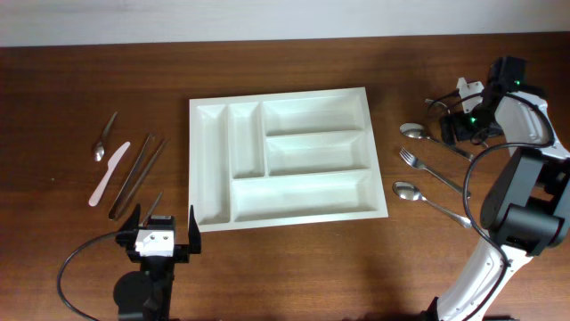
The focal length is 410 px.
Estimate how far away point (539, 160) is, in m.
0.52
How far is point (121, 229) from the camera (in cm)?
70.2
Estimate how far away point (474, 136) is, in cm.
86.4
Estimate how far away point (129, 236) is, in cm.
69.4
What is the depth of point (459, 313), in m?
0.65
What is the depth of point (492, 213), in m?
0.56
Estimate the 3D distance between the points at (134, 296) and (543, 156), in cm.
59.5
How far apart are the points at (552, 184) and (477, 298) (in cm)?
20.5
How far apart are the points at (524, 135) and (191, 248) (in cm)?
57.4
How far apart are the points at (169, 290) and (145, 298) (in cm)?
9.7
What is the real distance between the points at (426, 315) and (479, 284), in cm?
13.4
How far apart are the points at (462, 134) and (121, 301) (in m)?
0.72
